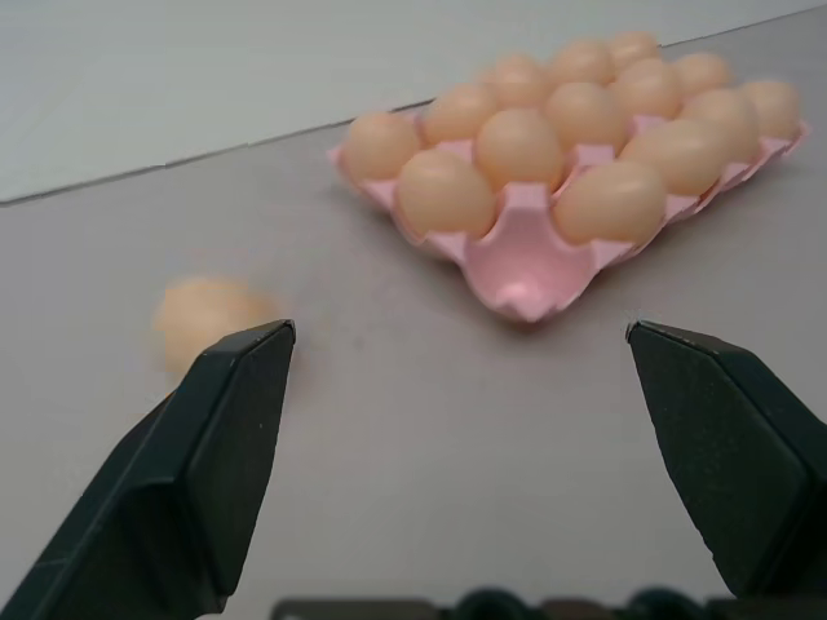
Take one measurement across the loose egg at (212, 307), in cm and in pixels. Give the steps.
True span ~ 3.4 cm
Edges: (160, 342), (248, 285)
Span in the image = sqrt((248 - 160)**2 + (342 - 285)**2) = 105 px
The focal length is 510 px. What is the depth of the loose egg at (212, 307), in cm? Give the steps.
Distance = focal length * true span / span in the image = 510 * 3.4 / 105 = 16.5 cm
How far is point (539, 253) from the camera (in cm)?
21.0
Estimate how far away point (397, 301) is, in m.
0.214
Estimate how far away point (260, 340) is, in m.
0.083
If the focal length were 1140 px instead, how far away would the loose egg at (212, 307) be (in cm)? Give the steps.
Distance = focal length * true span / span in the image = 1140 * 3.4 / 105 = 36.9 cm
